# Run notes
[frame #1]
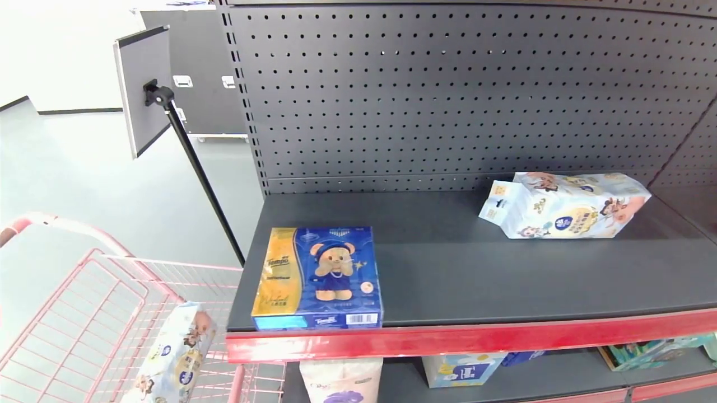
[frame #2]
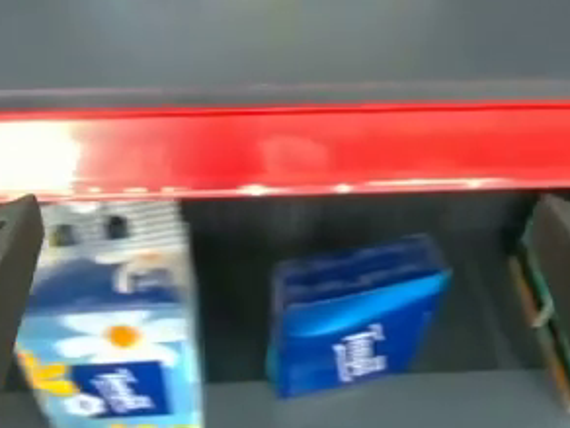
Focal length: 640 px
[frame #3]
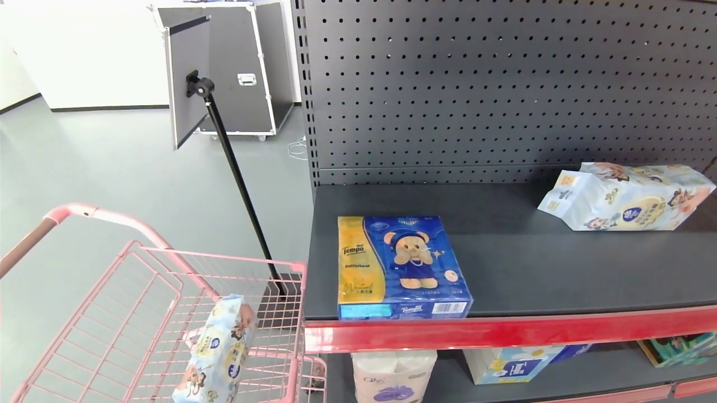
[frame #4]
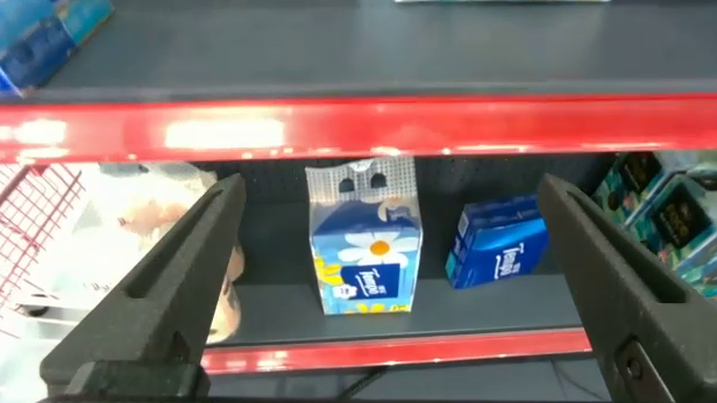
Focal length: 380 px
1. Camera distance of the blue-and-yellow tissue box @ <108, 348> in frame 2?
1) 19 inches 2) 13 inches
1
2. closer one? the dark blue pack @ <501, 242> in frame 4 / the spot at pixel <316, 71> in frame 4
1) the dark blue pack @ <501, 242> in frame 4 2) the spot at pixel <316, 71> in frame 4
2
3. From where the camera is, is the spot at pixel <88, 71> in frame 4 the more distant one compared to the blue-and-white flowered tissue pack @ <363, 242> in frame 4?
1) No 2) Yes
1
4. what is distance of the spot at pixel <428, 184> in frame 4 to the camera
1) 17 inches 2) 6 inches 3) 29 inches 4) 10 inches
3
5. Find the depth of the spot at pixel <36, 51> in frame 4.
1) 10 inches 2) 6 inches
1
